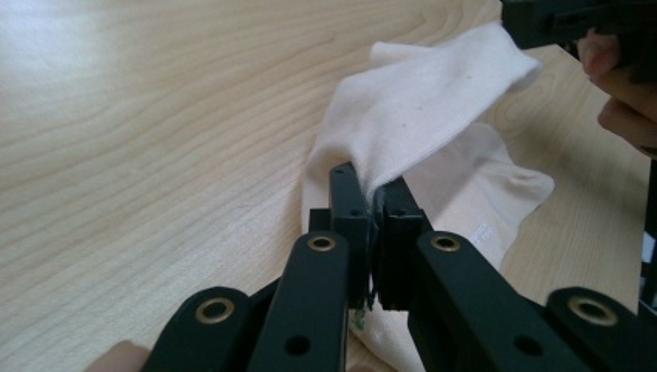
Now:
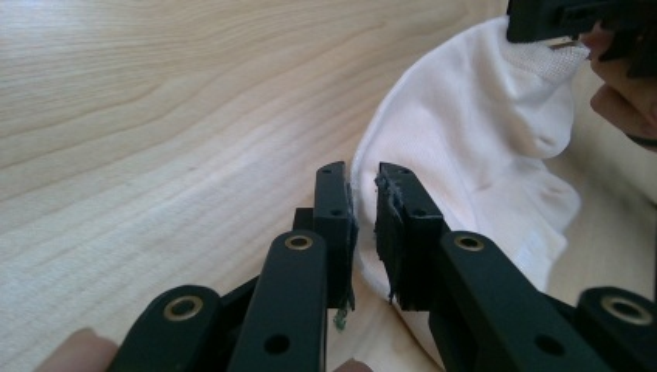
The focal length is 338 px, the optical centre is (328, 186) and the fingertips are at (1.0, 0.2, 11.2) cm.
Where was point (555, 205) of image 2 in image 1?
[520, 193]
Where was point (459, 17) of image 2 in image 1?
[415, 26]
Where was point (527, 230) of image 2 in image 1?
[478, 221]
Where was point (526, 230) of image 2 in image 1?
[476, 221]
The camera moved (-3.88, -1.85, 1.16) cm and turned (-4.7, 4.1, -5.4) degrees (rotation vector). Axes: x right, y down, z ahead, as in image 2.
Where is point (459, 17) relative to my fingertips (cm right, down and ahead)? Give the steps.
Match in image 1: (415, 26)
Lens distortion: small
With the camera's turn undone = (415, 26) rotated by (4.7, -4.1, 5.4) degrees = (409, 2)
Parallax in x = 409 - 459 = -50 px
Pixels from centre = 409 - 328 = 81 px
Depth = (focal length · move right - pixels from centre · move ahead) / parallax = (338 · (-3.88) - 81 · 1.16) / (-50) = (-1311.44 - 93.96) / (-50) = -1405.4 / (-50) = 28.1 cm
Right of the camera = (x - centre x) · depth / focal length = (459 - 328) · 28.1 / 338 = 10.9 cm
Down from the camera = (y - centre y) · depth / focal length = (17 - 186) · 28.1 / 338 = -14.1 cm
Offset = (right, down, depth) - fingertips = (10.9, -14.1, 28.1) - (1.0, 0.2, 11.2) = (9.9, -14.3, 16.9) cm
Between the fingers? no
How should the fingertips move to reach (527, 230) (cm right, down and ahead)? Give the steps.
Match in image 1: (478, 221)
Lens distortion: small
With the camera's turn undone = (478, 221) rotated by (4.7, -4.1, 5.4) degrees = (447, 205)
Parallax in x = 447 - 527 = -80 px
Pixels from centre = 447 - 328 = 119 px
Depth = (focal length · move right - pixels from centre · move ahead) / parallax = (338 · (-3.88) - 119 · 1.16) / (-80) = (-1311.44 - 138.04) / (-80) = -1449.48 / (-80) = 18.1 cm
Right of the camera ≈ 10.8 cm
Down from the camera ≈ 2.4 cm
Offset = (right, down, depth) - fingertips = (10.8, 2.4, 18.1) - (1.0, 0.2, 11.2) = (9.8, 2.2, 6.9) cm
Between the fingers? no
